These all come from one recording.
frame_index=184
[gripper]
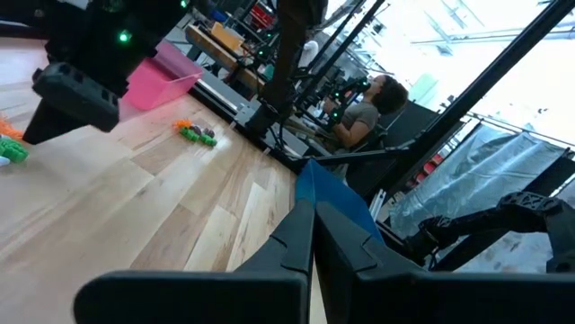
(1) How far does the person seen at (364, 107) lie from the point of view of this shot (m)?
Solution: 1.98 m
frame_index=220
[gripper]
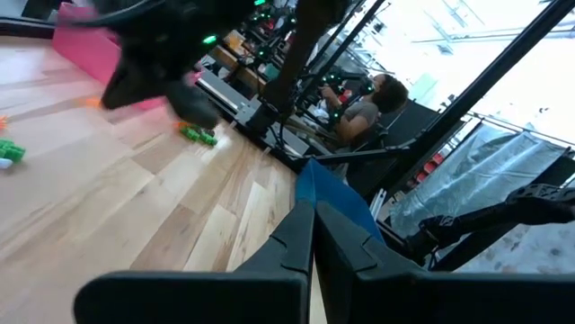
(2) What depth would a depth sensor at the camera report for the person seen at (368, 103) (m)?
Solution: 1.91 m
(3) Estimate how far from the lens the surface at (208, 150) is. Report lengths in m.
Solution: 0.54 m
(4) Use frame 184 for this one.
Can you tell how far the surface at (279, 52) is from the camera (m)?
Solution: 0.58 m
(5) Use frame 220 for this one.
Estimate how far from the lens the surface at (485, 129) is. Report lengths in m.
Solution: 2.72 m
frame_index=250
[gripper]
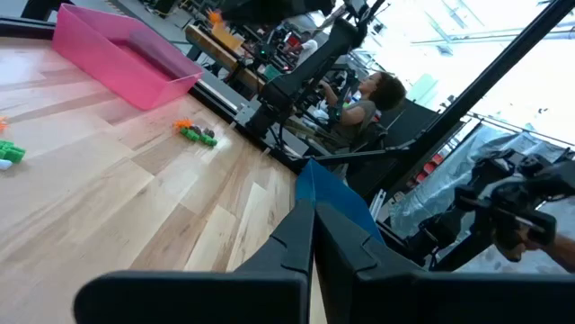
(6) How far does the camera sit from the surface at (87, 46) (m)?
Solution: 0.44 m
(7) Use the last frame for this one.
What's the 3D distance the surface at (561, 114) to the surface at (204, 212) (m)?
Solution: 3.76 m
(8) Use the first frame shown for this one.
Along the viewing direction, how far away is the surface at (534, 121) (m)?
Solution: 3.06 m
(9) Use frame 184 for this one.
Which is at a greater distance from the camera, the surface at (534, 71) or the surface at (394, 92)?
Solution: The surface at (534, 71)
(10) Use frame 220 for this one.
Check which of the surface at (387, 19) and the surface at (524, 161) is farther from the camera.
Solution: The surface at (387, 19)
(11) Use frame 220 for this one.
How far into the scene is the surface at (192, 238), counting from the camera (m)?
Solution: 0.34 m
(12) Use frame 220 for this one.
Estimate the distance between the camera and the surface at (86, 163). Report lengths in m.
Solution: 0.32 m
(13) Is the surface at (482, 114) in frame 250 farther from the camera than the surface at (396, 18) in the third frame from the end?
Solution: No
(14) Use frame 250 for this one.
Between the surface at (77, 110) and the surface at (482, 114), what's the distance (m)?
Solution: 4.21 m
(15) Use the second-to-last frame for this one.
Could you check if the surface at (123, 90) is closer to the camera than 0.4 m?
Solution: Yes
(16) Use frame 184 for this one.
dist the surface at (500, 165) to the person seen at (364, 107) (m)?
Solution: 1.33 m
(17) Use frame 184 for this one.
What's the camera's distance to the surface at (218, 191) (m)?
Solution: 0.46 m
